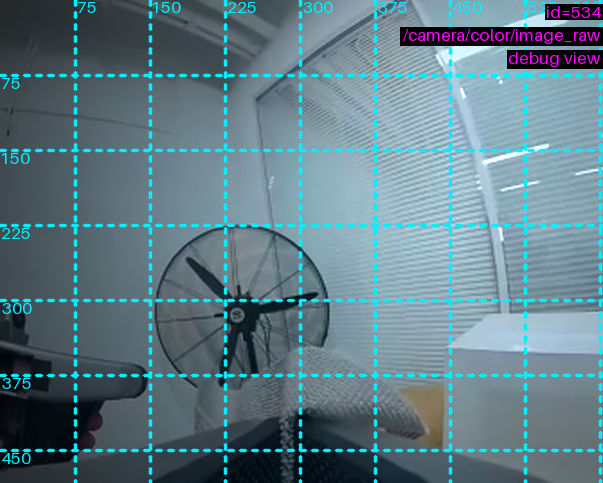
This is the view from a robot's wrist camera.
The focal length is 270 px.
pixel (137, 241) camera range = 1.200 m
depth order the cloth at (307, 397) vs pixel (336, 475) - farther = The cloth at (307, 397)
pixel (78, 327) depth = 0.917 m
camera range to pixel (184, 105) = 1.582 m
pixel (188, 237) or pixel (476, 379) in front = Pixel (476, 379)
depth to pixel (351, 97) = 1.233 m
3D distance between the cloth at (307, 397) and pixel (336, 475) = 0.028 m
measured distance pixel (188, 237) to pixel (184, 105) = 0.873 m
